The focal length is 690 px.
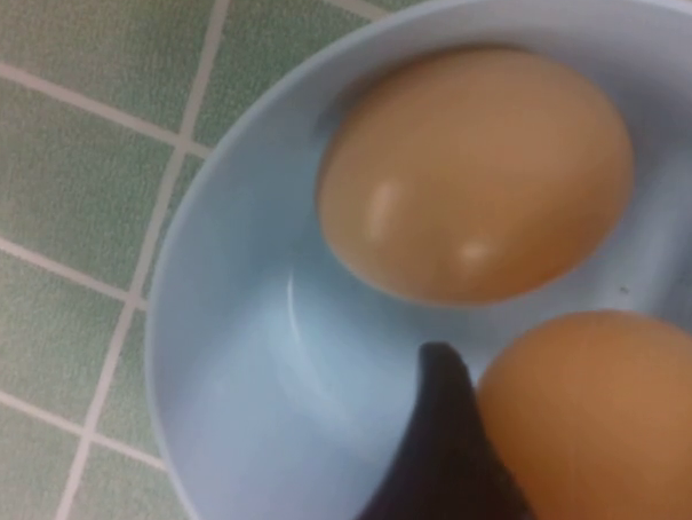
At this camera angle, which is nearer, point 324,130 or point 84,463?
point 324,130

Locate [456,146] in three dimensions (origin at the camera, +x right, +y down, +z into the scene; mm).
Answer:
(17, -18, 108)

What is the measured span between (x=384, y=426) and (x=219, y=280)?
0.192 ft

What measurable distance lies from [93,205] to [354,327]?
6.6cm

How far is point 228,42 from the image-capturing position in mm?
144

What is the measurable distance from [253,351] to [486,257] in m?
0.057

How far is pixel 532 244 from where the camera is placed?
112mm

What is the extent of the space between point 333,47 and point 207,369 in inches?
2.59

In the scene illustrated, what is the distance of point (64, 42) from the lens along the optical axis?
0.484 ft

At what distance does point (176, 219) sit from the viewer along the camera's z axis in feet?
0.356

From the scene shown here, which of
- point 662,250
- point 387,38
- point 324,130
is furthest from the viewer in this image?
point 662,250

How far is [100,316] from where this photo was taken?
166 mm

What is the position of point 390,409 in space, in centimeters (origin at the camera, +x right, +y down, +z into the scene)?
(1.0, 3.5, 16.2)

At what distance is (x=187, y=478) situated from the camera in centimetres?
12.4

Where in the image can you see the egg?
(597,420)

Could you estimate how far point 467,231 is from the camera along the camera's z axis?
0.110 meters

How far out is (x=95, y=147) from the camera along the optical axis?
0.154 meters

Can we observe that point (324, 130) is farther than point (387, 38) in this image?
Yes
